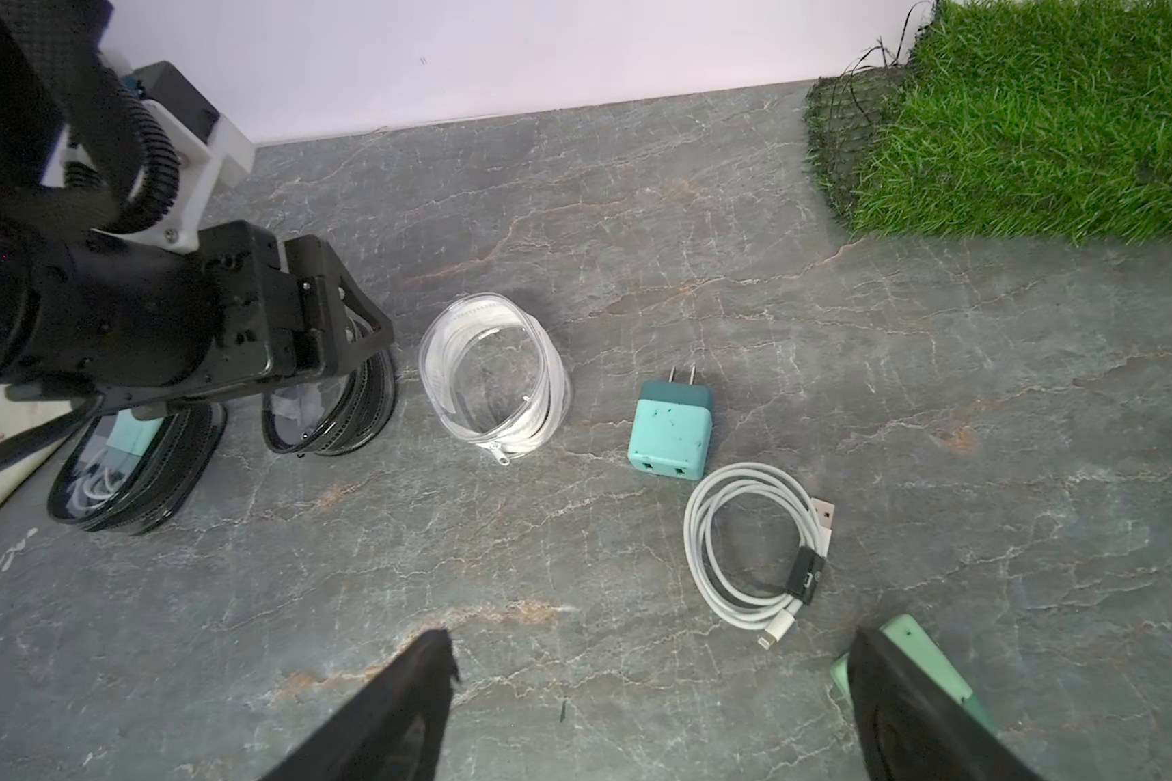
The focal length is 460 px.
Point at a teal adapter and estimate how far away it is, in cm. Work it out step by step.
Position in the image: (672, 432)
Endpoints: (633, 421), (711, 435)
Apparent size = √((711 - 633)² + (435 - 421)²) = 79 px
Real size ≈ 4.3 cm
Distance = focal length · real size / apparent size = 460 · 4.3 / 79 = 25.0 cm
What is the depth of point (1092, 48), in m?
0.284
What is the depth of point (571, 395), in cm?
30.3
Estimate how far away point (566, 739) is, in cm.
22.1
